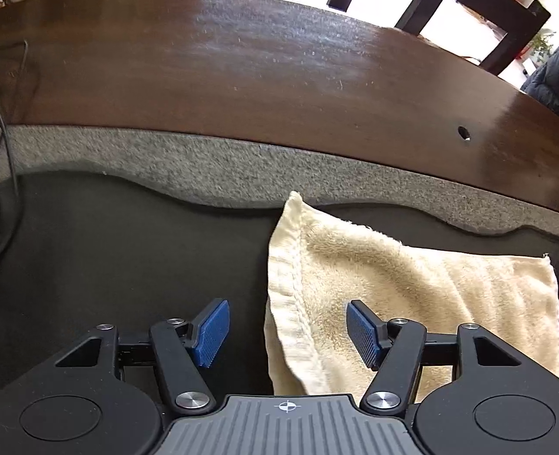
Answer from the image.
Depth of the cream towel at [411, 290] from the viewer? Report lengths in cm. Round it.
Roughly 19 cm from the viewpoint.

